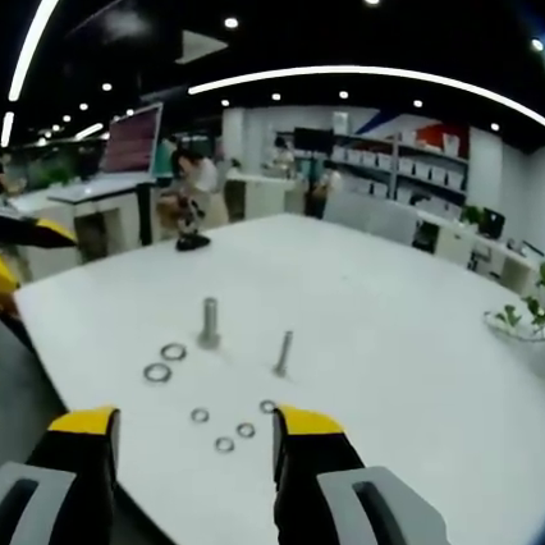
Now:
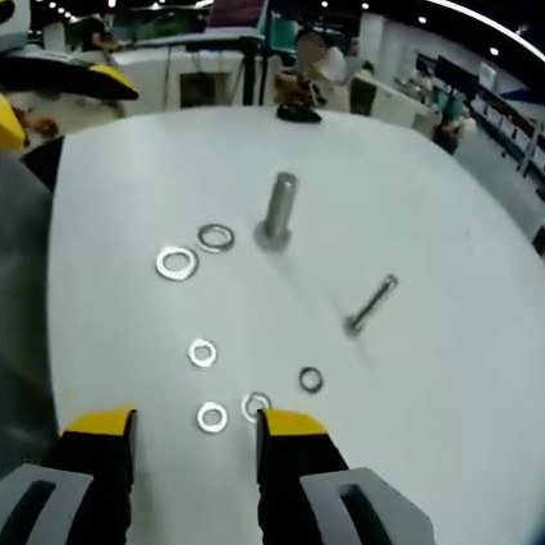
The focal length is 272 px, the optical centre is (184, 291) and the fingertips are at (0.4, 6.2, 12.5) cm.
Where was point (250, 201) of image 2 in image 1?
[184, 321]
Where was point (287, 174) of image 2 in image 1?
[209, 299]
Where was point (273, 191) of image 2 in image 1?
[204, 313]
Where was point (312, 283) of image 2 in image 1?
[244, 357]
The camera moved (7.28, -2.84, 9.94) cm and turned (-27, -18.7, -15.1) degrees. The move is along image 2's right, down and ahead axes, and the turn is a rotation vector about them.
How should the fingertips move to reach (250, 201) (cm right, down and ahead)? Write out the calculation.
Match in image 1: (184, 321)
Lens distortion: too large to triangulate
Estimated depth ~ 26.7 cm
Right of the camera ~ 6.8 cm
Down from the camera ~ -9.4 cm
Offset = (right, down, depth) - fingertips = (6.8, -9.4, 26.7) - (0.4, 6.2, 12.5) = (6.4, -15.6, 14.2) cm
Between the fingers? no
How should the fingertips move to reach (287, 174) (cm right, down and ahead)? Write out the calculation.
Match in image 1: (209, 299)
Lens distortion: too large to triangulate
Estimated depth ~ 18.1 cm
Right of the camera ~ 7.7 cm
Down from the camera ~ -8.8 cm
Offset = (right, down, depth) - fingertips = (7.7, -8.8, 18.1) - (0.4, 6.2, 12.5) = (7.3, -15.0, 5.6) cm
Between the fingers? no
